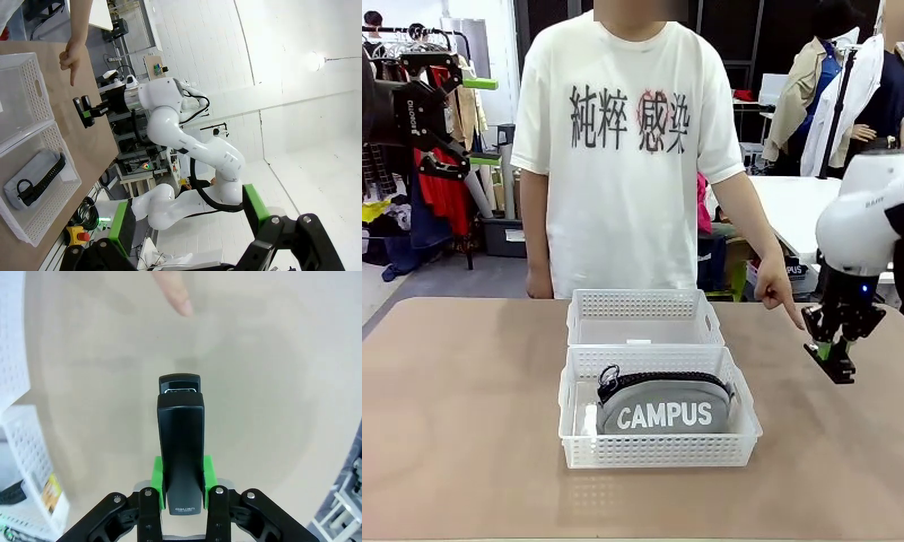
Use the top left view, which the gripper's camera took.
Length of the straight line joining the stapler at (83, 110) and the point at (201, 235) in m? Answer: 2.79 meters
Length of the straight line joining the point at (123, 178) and the point at (76, 81) in m? Answer: 2.25 meters
Length of the straight line joining the point at (114, 9) and the point at (131, 180) in m? Answer: 2.73 meters
Length of the straight line joining the point at (329, 37) and the point at (263, 93) in m? Answer: 1.88 meters
What depth does the camera see the stapler at (83, 110) at in m? Answer: 0.66 meters
If I'm looking through this camera, how far away is the point at (76, 81) in m? Answer: 0.77 meters
